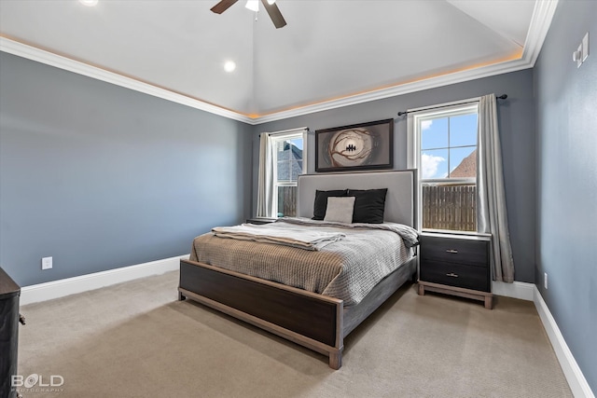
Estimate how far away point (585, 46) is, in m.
1.480
